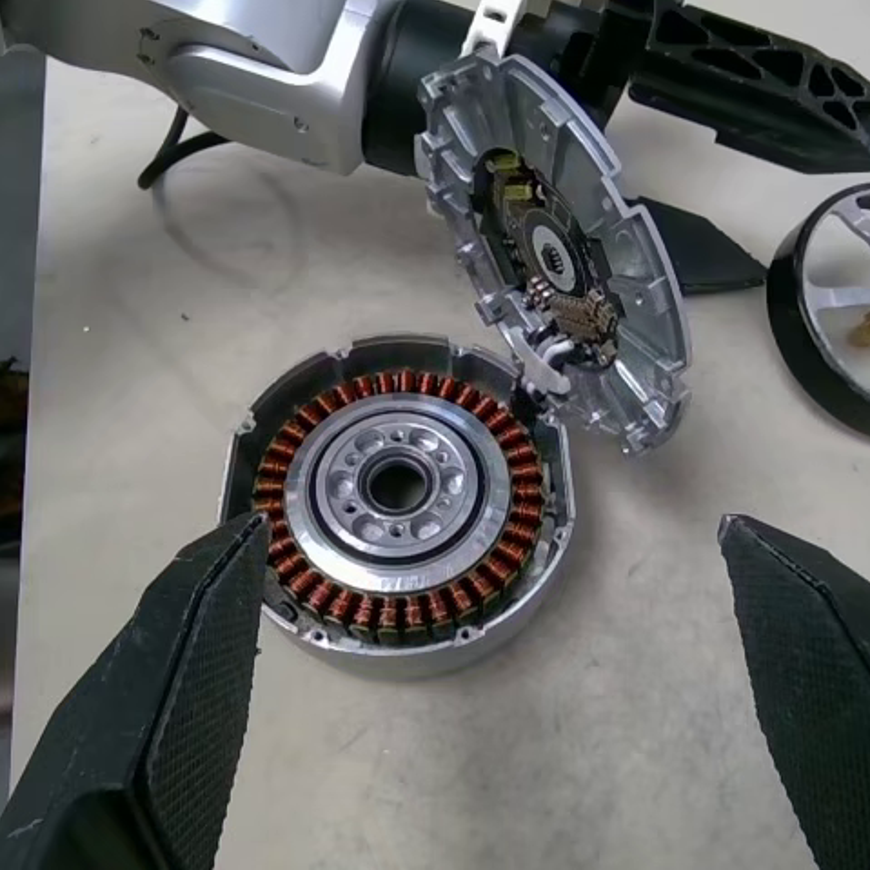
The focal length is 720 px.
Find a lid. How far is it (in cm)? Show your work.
Pixel: (567, 266)
Edge pixels: (470, 56), (648, 447)
Span in pixels = √((648 − 470)² + (447 − 56)²) = 430 px
True span ≈ 8.0 cm
Depth = focal length × true span / span in pixels = 720 × 8.0 / 430 = 13.4 cm
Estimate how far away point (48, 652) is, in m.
0.18
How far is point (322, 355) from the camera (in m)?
0.20
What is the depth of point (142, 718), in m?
0.06
